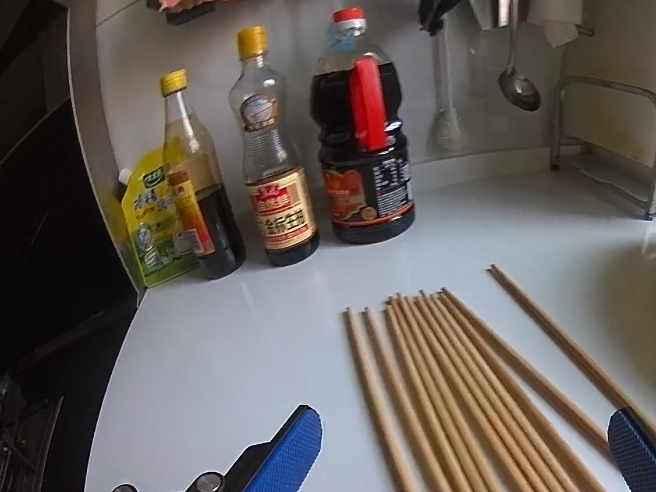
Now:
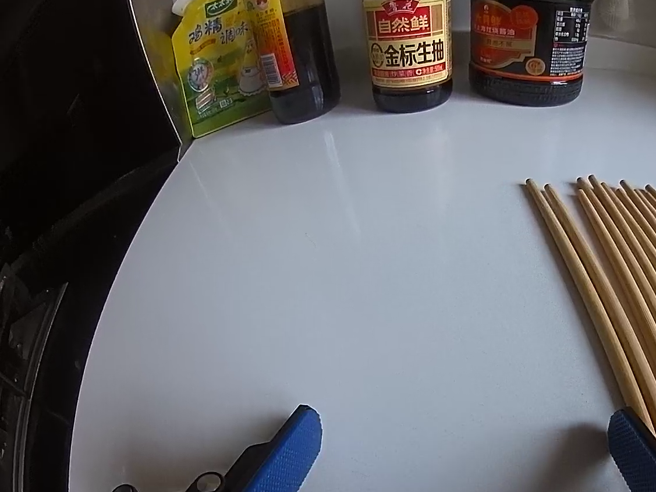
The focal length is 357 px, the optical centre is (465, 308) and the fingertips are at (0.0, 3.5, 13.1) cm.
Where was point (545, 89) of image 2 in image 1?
[384, 227]
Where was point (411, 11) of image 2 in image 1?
[276, 193]
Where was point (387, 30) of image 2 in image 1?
[264, 208]
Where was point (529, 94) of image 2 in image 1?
[373, 233]
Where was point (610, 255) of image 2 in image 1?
[400, 352]
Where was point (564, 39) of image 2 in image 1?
[386, 186]
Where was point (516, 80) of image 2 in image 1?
[359, 226]
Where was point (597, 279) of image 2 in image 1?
[388, 369]
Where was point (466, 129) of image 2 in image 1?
[326, 273]
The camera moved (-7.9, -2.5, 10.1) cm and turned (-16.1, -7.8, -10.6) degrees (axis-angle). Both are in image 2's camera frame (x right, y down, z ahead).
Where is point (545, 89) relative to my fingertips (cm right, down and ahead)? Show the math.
Match in image 1: (384, 227)
Lens distortion: too large to triangulate
Depth ≈ 24.1 cm
Right of the camera ≈ 6.3 cm
Down from the camera ≈ -17.3 cm
From the fingertips = (right, down, depth) - fingertips = (6.3, -17.3, 24.1) - (0.0, 3.5, 13.1) = (6.3, -20.8, 11.0) cm
Between the fingers? no
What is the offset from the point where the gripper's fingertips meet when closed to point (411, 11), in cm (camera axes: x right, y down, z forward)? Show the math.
Match in image 1: (276, 193)
Lens distortion: too large to triangulate
Depth ≈ 17.7 cm
Right of the camera ≈ -3.7 cm
Down from the camera ≈ -19.9 cm
From the fingertips = (right, down, depth) - fingertips = (-3.7, -19.9, 17.7) - (0.0, 3.5, 13.1) = (-3.7, -23.4, 4.6) cm
Between the fingers? no
